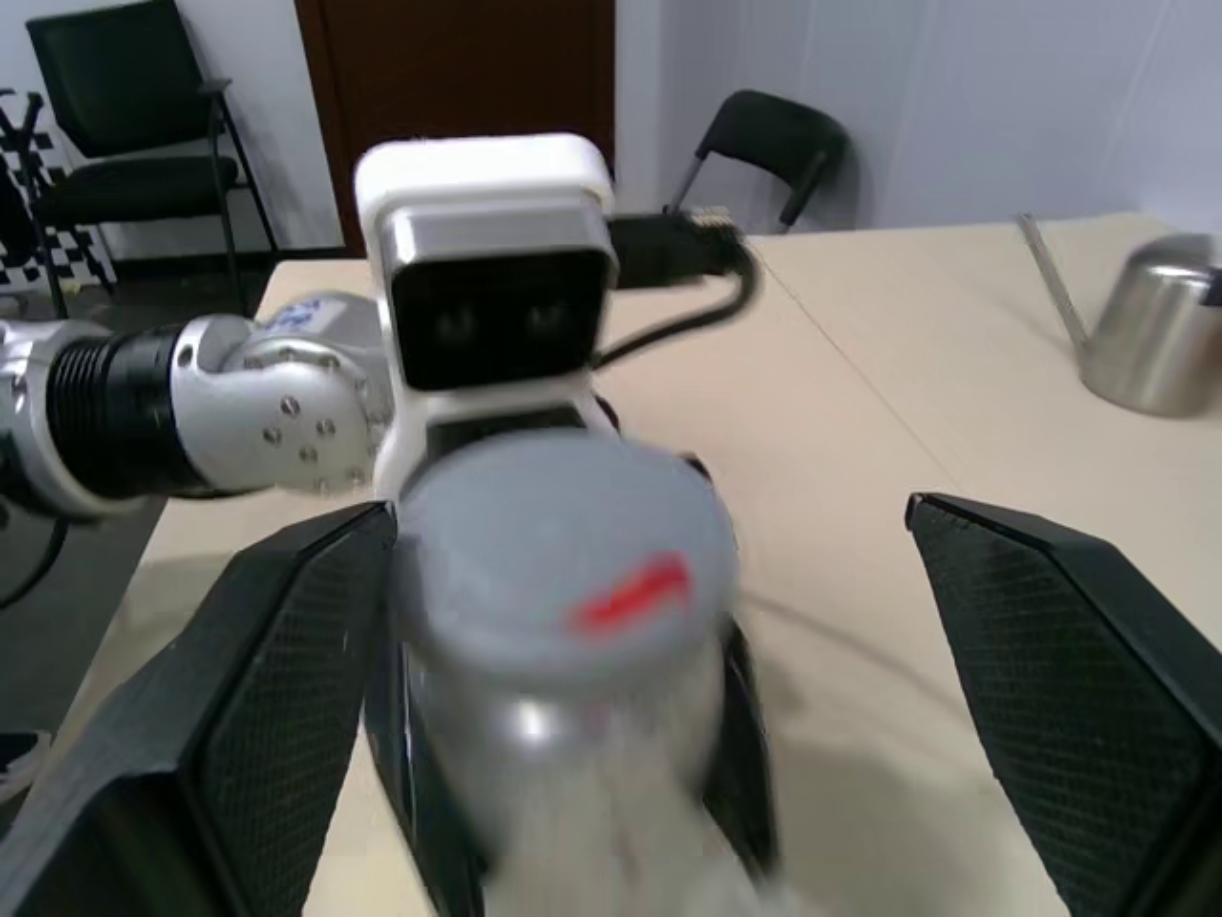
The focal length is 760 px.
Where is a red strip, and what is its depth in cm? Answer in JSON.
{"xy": [638, 597], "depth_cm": 8.9}
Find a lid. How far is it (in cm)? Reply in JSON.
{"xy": [566, 554], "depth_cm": 9.5}
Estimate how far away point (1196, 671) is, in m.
0.061
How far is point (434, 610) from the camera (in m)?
0.092
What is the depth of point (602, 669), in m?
0.083
